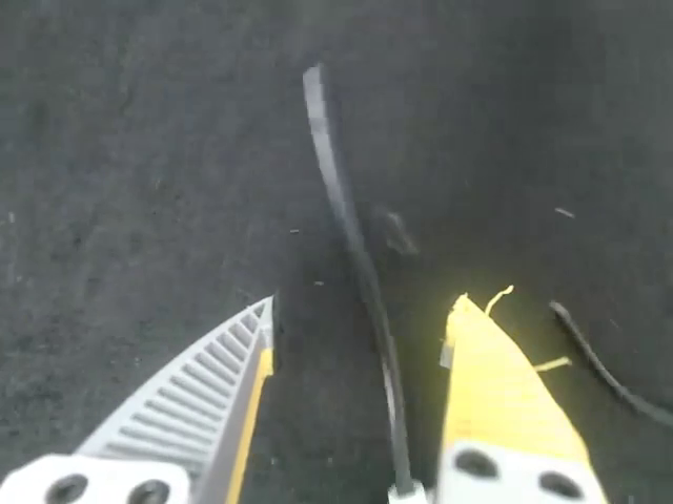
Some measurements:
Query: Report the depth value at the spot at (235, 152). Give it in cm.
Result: approximately 13.5 centimetres
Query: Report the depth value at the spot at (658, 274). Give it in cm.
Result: approximately 16.5 centimetres
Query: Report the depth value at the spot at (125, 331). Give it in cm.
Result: approximately 13.6 centimetres
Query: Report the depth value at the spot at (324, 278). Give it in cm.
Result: approximately 14.4 centimetres
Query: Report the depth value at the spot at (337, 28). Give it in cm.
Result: approximately 13.7 centimetres
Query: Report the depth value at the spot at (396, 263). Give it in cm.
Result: approximately 14.8 centimetres
